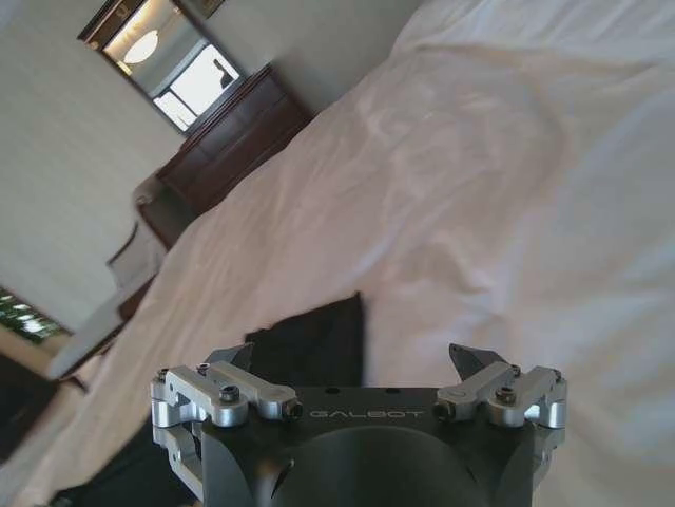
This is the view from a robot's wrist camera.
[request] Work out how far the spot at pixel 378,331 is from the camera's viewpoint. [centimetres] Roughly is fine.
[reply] Roughly 41 centimetres.
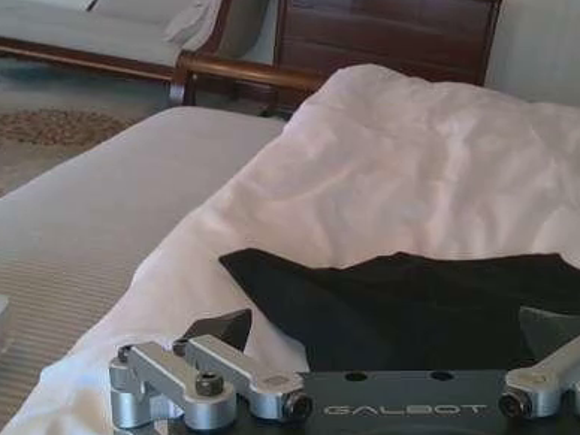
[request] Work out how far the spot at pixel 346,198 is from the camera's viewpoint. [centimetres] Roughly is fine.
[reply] Roughly 74 centimetres.
